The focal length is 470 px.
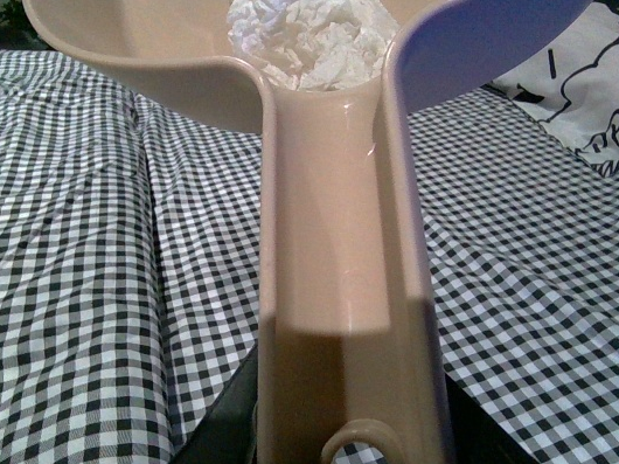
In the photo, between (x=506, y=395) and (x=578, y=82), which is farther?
(x=578, y=82)

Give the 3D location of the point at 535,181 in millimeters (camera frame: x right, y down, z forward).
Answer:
(362, -80, 761)

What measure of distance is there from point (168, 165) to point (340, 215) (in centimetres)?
77.0

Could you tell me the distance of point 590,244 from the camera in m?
0.617

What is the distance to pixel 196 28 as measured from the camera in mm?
190

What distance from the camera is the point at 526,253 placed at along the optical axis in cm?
60.2

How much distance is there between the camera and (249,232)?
64.4 centimetres

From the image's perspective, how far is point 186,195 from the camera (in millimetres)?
722

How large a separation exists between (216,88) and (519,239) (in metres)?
0.595

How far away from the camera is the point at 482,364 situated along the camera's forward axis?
457mm

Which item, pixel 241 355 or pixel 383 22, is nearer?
pixel 383 22

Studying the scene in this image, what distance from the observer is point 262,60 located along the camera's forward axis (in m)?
0.164

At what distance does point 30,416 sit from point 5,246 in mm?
230

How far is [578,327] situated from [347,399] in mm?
496

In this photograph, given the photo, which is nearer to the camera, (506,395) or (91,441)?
(91,441)

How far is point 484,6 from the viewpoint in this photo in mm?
101

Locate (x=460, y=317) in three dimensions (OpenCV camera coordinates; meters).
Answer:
(0.163, 0.092, 0.505)

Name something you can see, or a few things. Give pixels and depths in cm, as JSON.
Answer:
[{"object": "trash", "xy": [311, 26], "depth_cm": 15.9}, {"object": "beige dustpan", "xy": [346, 313], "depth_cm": 9.2}]
